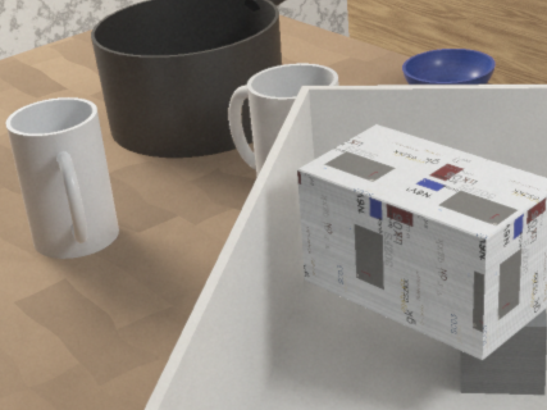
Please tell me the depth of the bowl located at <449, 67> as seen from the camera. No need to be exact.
43 inches

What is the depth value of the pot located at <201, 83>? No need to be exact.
38 inches

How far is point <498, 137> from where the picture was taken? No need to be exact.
31 inches

